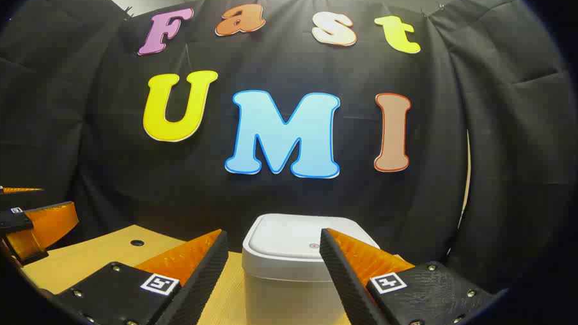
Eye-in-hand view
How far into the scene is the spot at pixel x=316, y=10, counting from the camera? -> 63.6 centimeters
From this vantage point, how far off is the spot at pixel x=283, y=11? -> 63.5 centimeters
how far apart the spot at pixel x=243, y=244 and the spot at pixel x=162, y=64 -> 81.6 centimeters
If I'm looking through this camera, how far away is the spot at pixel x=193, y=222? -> 65.5 centimeters
